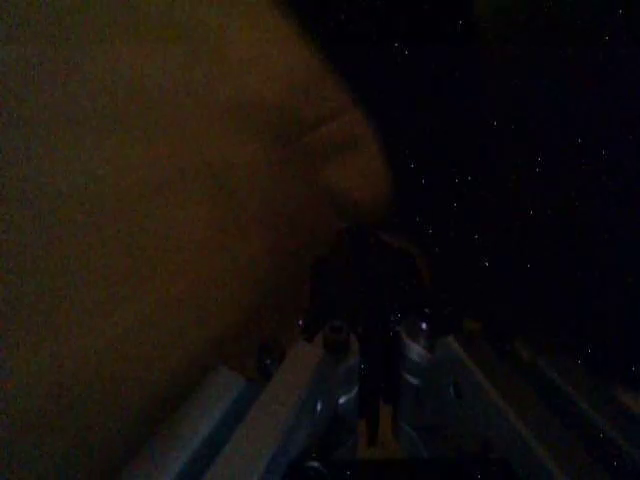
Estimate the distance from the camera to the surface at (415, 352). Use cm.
8.6
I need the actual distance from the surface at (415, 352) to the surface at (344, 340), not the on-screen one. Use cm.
2.0
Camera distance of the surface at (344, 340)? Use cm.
8.4
